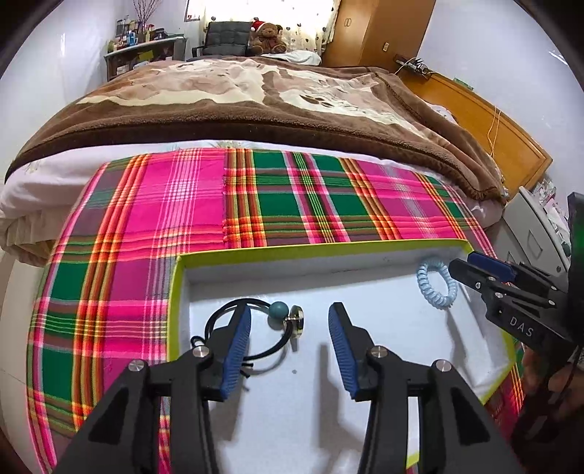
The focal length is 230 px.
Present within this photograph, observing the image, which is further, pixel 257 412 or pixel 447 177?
pixel 447 177

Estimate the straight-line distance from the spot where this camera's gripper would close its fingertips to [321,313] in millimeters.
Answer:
32

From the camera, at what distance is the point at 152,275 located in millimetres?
143

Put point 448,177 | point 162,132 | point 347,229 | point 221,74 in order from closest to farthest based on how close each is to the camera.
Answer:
1. point 347,229
2. point 162,132
3. point 448,177
4. point 221,74

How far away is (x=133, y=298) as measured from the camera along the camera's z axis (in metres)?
0.129

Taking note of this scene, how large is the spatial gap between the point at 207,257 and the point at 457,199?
397 mm

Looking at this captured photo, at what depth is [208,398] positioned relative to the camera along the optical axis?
0.212ft

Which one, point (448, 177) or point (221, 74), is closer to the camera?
point (448, 177)

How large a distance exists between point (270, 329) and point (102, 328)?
0.399ft

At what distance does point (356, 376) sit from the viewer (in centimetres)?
6.9

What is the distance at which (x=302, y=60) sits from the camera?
1.535 m

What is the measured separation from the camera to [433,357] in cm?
14.2

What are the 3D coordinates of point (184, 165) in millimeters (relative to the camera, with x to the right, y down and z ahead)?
(-114, -94, 216)

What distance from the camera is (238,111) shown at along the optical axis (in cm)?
34.0

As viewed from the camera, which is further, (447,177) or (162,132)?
(447,177)

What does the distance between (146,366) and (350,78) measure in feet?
5.666

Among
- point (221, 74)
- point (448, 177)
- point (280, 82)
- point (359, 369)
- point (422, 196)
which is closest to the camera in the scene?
point (359, 369)

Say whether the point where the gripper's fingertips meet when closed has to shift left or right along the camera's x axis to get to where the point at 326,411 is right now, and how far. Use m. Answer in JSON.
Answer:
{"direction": "right", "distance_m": 0.023}

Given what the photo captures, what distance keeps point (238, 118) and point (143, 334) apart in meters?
0.360

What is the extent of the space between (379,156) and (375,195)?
21.8cm

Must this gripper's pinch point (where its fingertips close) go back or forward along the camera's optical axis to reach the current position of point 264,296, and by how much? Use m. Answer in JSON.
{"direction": "forward", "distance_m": 0.019}

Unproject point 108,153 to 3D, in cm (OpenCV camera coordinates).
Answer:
(-31.6, -17.2, 27.2)

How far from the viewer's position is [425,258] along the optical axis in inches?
7.52

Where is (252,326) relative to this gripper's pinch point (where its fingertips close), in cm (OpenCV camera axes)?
(-2.2, 1.3, 0.5)

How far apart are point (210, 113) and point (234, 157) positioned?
0.180m

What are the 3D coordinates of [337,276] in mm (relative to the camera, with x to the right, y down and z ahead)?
(38, 20, 168)

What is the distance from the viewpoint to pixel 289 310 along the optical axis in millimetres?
147
